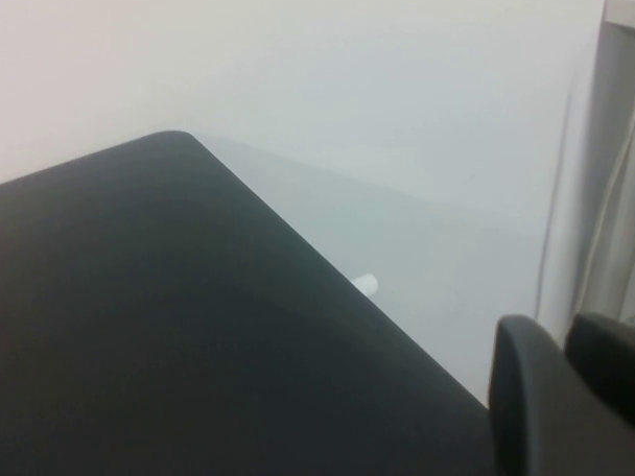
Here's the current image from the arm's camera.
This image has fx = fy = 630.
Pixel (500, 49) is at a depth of 69.1 cm.
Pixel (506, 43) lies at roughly 69.0 cm from the camera.
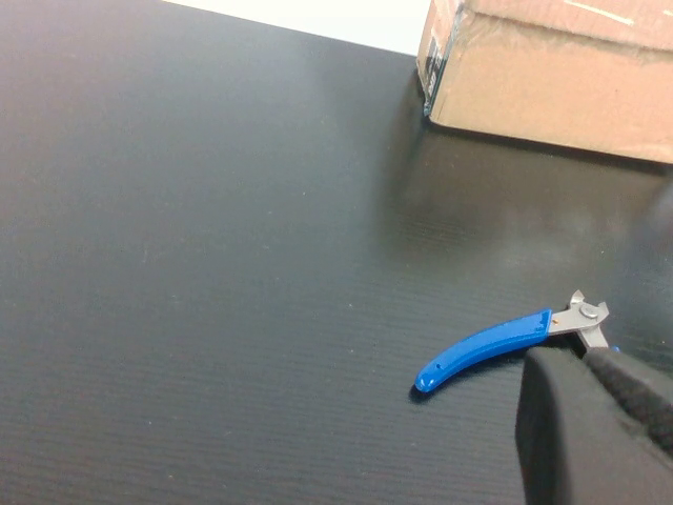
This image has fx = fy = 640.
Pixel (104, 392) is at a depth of 23.6 cm.
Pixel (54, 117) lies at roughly 36.2 cm from the camera.
